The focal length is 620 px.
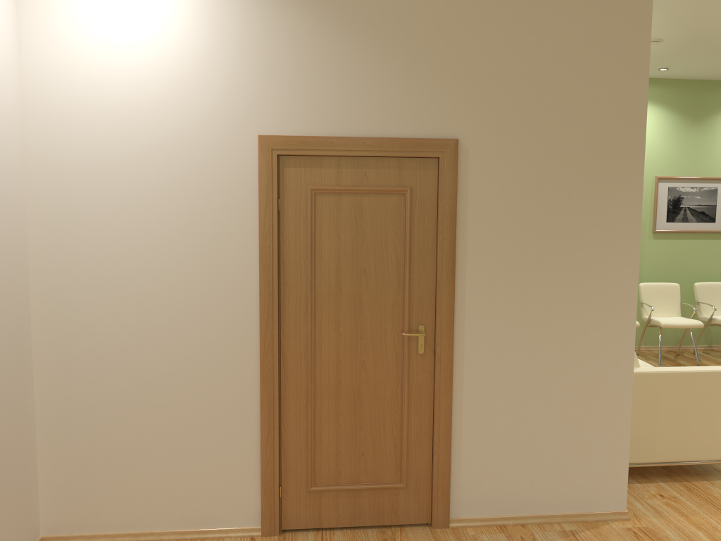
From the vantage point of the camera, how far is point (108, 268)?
10.3ft

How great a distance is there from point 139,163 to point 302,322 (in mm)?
1148

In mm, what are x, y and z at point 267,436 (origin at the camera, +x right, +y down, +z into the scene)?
(-492, 875, 3295)

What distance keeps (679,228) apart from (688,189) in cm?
50

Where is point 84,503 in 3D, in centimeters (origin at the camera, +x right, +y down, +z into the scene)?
(-144, 121, 325)

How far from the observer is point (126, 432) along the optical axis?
3.24 m

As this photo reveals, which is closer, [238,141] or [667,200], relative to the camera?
[238,141]

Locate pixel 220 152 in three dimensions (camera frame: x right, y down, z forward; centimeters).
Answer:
(-70, -59, 314)

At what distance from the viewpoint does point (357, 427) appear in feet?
11.1

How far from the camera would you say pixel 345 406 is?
3.35 metres

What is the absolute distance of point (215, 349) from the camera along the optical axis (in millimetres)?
3243

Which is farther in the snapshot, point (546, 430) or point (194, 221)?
point (546, 430)

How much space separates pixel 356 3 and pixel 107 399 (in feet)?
7.81

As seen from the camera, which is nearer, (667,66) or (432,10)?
(432,10)

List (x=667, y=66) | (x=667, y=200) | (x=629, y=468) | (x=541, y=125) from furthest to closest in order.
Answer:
(x=667, y=200), (x=667, y=66), (x=629, y=468), (x=541, y=125)

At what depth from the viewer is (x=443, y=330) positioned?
131 inches

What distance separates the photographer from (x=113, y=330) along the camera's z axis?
318 centimetres

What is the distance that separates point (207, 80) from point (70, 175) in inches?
32.3

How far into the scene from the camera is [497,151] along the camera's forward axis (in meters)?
3.29

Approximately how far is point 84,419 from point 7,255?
922 mm

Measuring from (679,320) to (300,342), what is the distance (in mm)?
5559

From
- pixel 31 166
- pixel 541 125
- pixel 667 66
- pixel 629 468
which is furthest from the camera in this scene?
pixel 667 66

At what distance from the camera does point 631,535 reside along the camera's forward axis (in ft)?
11.1
